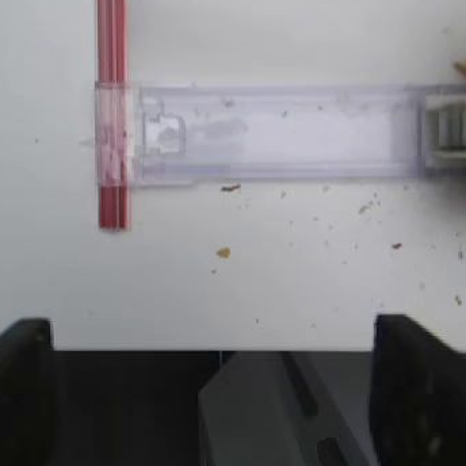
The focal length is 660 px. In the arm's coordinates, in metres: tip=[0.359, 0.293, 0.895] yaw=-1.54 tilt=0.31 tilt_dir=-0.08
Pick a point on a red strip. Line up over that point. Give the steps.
Red strip: pixel (117, 15)
Spot straight below the gripper: (197, 261)
Error right in the picture ≈ -0.029 m
Error up in the picture ≈ 0.093 m
Picture right, in the arm's axes = (cos(yaw), sin(yaw)) = (cos(-1.54), sin(-1.54)) = (0.031, -1.000)
Picture up, in the arm's axes = (-sin(yaw), cos(yaw)) = (1.000, 0.031)
Move = error right × picture right + error up × picture up = -0.029 × (0.031, -1.000) + 0.093 × (1.000, 0.031) = (0.092, 0.032) m
Goal = tip + move = (0.359, 0.293) + (0.092, 0.032) = (0.451, 0.325) m
Length of the move = √(0.092² + 0.032²) = 0.097 m
Lined up to begin with (within 0.02 m)? 0.097 ≥ 0.02, so no
